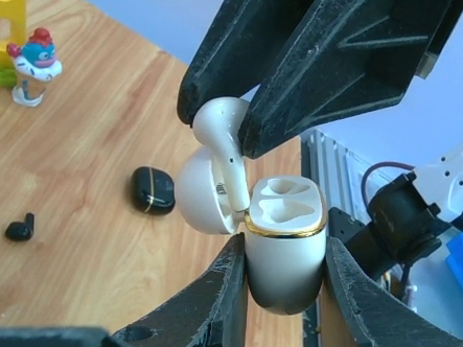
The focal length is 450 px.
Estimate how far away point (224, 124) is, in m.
0.111
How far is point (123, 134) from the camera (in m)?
0.499
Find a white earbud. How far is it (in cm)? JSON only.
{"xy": [234, 185], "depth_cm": 11.5}
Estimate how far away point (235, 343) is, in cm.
9.3
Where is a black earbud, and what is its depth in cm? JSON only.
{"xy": [20, 228], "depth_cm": 34.4}
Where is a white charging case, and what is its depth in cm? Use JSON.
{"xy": [284, 273], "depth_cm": 11.6}
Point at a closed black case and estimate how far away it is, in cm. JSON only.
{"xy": [153, 189], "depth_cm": 43.9}
